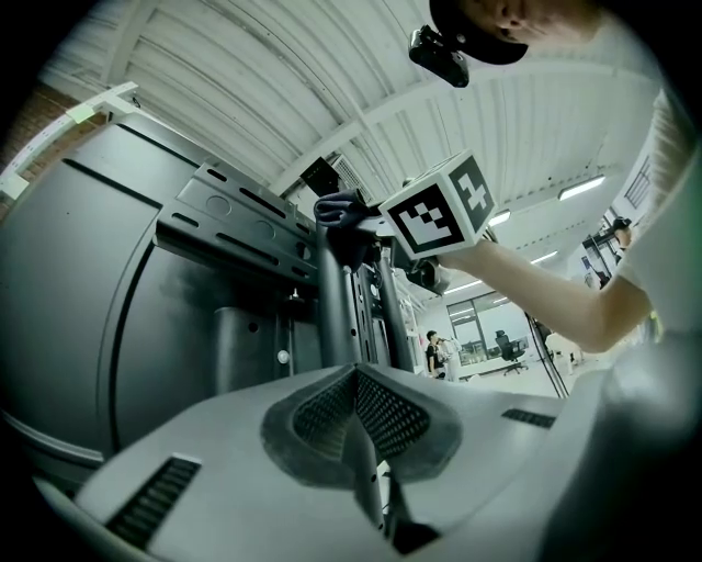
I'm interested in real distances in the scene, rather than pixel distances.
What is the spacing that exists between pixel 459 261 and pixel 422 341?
2.51 m

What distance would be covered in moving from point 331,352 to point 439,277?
0.560ft

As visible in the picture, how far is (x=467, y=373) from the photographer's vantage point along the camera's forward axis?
3.81 m

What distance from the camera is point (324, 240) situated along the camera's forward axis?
0.841 feet

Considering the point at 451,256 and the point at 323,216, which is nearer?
the point at 451,256

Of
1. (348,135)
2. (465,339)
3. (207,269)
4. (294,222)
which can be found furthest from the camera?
(465,339)

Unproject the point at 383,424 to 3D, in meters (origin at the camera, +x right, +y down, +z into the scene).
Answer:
(0.018, 0.078, 0.074)

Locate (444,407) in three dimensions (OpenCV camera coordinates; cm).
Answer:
(3.9, 5.2, 5.4)

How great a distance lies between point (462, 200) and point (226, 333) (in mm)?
273

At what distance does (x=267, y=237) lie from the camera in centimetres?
20.8

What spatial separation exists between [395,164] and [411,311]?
1780mm

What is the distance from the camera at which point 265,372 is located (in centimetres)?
18.3

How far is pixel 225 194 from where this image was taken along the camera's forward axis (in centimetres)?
16.9

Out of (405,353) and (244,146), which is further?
(244,146)

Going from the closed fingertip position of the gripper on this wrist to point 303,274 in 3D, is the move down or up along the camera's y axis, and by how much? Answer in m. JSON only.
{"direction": "up", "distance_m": 0.065}

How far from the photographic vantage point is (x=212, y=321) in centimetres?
17.8

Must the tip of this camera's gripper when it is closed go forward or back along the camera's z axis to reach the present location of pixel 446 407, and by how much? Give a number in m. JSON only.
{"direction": "back", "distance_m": 0.056}

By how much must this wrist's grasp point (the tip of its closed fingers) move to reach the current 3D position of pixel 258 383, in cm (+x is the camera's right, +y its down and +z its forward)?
(-12.1, 7.0, 5.9)

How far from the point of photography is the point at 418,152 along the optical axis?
130.9 cm

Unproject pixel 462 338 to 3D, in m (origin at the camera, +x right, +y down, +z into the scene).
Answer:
(3.332, 1.684, 4.307)

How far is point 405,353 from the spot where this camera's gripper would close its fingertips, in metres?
0.28

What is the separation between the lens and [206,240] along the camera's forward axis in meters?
0.14

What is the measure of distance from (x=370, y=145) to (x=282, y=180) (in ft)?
2.85

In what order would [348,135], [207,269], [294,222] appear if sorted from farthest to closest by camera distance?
[348,135], [294,222], [207,269]

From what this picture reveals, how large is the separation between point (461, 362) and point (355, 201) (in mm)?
5605

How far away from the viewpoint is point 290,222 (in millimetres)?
253

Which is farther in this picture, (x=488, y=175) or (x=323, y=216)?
(x=488, y=175)
